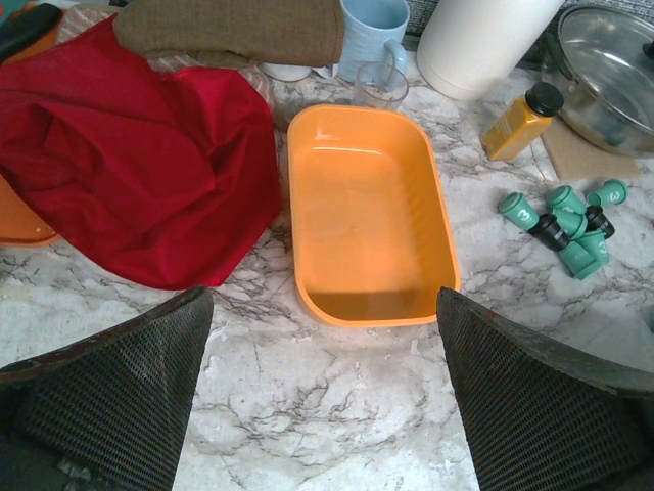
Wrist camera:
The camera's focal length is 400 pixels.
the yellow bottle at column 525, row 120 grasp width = 2in.
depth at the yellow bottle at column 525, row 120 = 19in.
